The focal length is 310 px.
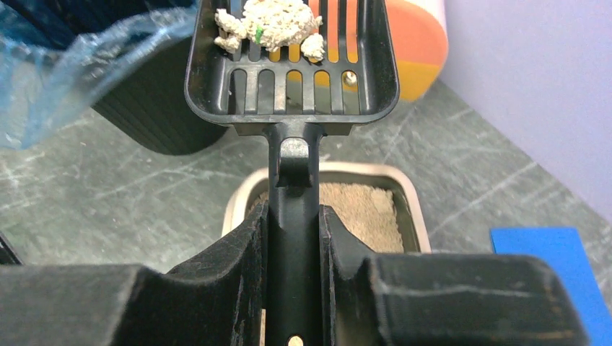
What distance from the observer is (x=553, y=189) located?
1.829ft

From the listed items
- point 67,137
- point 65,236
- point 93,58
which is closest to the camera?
point 93,58

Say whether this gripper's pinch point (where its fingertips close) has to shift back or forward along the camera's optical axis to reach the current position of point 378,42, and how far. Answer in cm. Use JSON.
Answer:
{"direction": "forward", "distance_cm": 2.0}

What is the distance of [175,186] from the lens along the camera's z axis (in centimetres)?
48.7

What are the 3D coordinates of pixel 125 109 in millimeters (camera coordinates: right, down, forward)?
(-200, -67, 333)

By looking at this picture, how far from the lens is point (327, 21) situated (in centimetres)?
18.2

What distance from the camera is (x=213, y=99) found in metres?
0.162

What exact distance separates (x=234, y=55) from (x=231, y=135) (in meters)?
0.362

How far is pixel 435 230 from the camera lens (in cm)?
51.0

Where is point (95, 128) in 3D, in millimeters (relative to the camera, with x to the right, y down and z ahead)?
(-350, -69, 503)

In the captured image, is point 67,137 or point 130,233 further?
point 67,137

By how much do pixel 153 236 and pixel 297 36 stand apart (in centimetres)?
40.2

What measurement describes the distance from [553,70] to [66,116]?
0.592 metres

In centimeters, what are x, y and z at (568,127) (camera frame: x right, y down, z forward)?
(40.6, -7.0, 49.0)

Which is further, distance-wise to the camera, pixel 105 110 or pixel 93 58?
pixel 105 110

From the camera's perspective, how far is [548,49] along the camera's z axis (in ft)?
1.440

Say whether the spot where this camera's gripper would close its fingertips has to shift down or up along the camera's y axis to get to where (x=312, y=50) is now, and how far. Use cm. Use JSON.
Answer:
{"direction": "up", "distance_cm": 8.6}

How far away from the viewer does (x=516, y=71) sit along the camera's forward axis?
49.2cm

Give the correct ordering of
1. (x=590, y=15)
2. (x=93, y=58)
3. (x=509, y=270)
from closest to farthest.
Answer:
(x=509, y=270) < (x=93, y=58) < (x=590, y=15)

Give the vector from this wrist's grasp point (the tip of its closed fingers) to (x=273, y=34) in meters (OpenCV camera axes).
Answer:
(-0.015, -0.094, 0.022)

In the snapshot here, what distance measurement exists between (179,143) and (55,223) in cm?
21.3

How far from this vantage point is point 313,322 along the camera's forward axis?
0.110m

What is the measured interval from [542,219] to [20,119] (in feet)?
2.306

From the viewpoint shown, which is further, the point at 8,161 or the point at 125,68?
the point at 8,161

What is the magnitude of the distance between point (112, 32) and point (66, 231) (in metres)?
0.346

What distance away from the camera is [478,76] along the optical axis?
1.790 ft

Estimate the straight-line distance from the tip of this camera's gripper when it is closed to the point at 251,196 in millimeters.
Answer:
264
